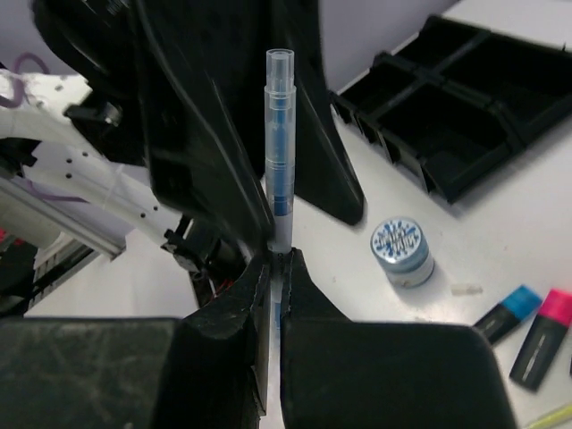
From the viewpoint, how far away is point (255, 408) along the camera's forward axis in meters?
0.073

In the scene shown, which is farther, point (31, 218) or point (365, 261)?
point (31, 218)

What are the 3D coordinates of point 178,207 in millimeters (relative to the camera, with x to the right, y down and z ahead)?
(-53, -2, 160)

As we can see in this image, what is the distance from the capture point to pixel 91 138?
0.293m

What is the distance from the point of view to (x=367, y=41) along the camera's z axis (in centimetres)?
78.6

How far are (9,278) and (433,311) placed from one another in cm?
171.9

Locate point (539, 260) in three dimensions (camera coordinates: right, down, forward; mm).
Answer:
(281, 55, 397)

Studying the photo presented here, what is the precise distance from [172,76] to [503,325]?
39.3 centimetres

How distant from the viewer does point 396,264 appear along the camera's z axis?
0.408 meters

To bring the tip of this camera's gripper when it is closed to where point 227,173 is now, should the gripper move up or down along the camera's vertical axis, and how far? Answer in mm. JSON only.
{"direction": "up", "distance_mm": 33}

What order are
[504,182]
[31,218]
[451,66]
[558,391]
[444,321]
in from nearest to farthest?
[558,391] < [444,321] < [504,182] < [451,66] < [31,218]

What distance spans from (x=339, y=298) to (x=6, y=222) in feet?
3.175

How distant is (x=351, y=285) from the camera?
49.2 cm

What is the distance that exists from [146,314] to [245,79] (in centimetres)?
61.1

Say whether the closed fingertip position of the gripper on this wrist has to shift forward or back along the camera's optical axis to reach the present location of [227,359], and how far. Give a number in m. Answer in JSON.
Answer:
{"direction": "back", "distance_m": 0.102}

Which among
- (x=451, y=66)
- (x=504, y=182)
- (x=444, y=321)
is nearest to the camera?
(x=444, y=321)

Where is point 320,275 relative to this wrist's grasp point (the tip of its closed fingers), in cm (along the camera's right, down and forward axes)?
(4.6, 7.6, 37.8)

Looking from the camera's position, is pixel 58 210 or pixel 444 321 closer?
pixel 444 321

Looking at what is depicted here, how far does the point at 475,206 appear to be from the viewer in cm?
47.2

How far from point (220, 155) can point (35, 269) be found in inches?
44.09

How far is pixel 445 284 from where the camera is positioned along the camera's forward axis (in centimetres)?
43.2

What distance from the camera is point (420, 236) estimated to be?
1.337 ft

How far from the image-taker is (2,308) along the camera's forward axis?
89.58 inches

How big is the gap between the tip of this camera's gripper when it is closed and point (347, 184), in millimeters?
42

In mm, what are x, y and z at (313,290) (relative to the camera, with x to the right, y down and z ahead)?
(5, 22, 98)

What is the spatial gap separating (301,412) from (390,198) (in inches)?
21.26

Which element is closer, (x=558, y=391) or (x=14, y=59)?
(x=558, y=391)
